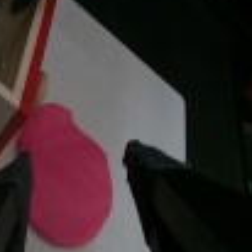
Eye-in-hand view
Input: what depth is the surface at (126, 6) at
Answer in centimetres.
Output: around 51.0 cm
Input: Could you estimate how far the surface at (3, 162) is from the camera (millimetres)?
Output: around 284 mm
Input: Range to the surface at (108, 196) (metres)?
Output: around 0.336 m
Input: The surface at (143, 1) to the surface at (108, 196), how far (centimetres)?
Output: around 27.9 cm
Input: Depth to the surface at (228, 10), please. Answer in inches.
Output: around 27.8 in
